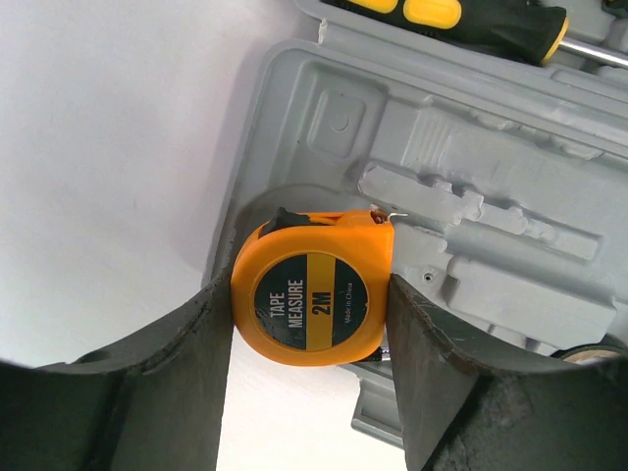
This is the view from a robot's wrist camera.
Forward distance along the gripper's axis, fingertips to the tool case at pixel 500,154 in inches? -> 1.7 inches
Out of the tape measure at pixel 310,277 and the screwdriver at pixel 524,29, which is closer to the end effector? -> The tape measure
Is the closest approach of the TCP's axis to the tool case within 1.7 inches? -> No
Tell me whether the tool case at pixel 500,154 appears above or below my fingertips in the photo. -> Above
